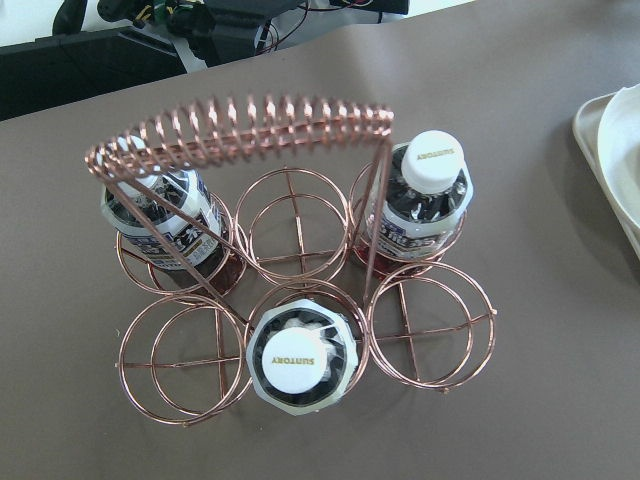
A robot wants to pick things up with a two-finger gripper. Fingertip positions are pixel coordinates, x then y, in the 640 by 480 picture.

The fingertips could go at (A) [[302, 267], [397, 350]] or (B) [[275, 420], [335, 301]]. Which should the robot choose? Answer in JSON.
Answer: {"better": "B", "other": "slips"}

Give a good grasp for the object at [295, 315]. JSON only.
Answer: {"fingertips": [[276, 428], [326, 291]]}

